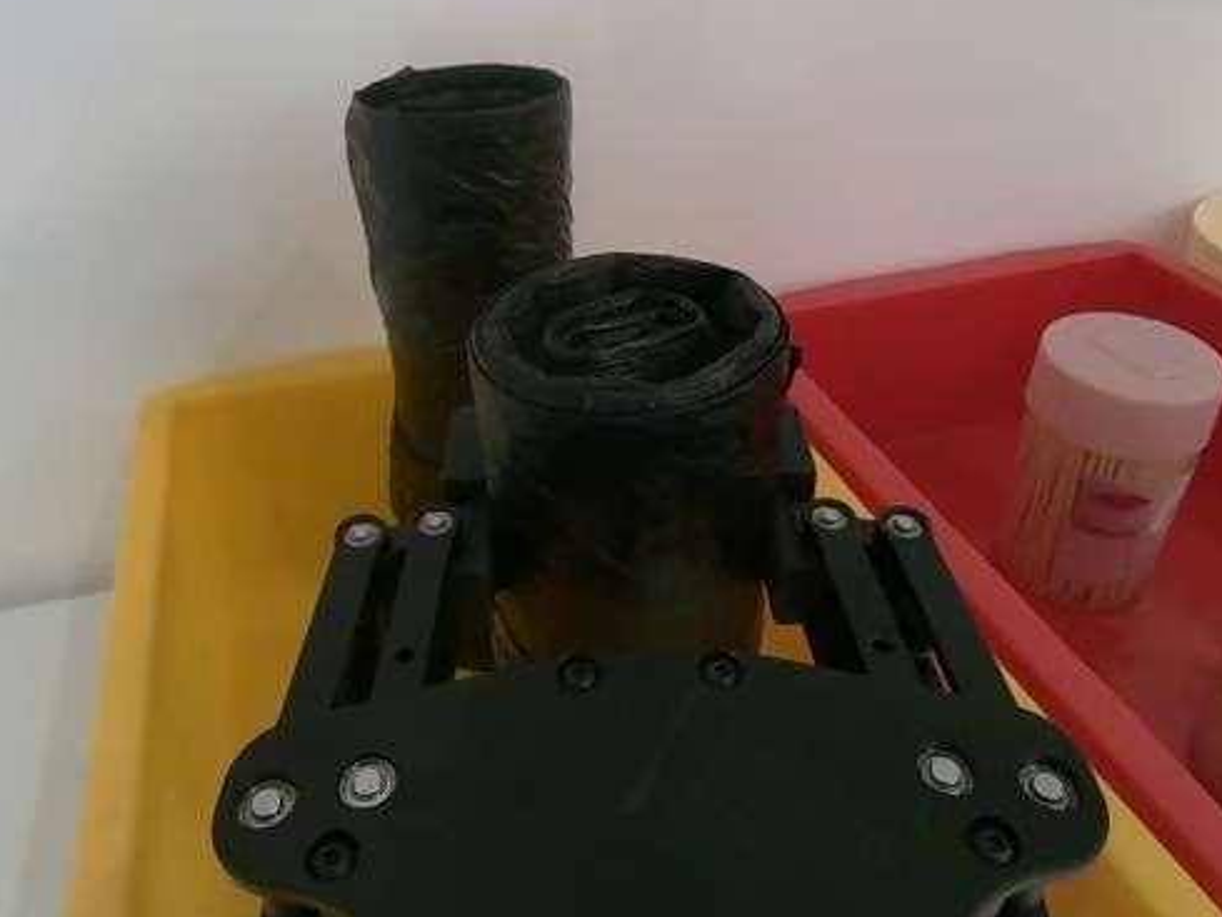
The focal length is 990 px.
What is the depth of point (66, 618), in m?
0.326
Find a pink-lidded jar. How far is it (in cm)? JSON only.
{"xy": [1125, 386], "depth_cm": 27.9}
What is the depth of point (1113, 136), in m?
0.379
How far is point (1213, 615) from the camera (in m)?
0.321
